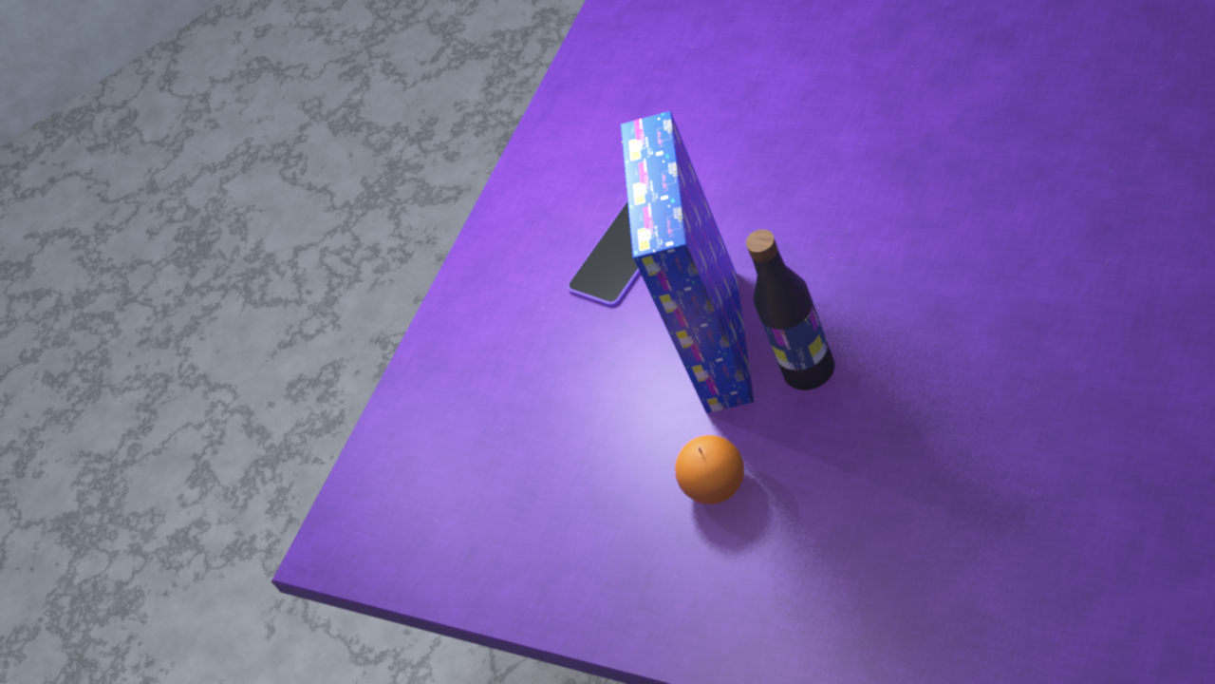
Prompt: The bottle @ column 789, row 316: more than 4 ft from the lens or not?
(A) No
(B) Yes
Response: B

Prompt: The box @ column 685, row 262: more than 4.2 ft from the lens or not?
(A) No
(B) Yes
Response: B

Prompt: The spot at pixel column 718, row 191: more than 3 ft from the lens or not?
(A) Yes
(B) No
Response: A

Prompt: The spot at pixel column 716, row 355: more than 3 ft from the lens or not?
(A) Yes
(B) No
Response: A

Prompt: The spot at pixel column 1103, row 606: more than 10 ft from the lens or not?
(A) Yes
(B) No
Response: B

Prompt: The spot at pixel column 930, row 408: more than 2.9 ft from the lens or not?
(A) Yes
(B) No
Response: A

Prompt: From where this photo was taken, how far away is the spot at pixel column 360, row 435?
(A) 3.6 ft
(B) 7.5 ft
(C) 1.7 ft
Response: B

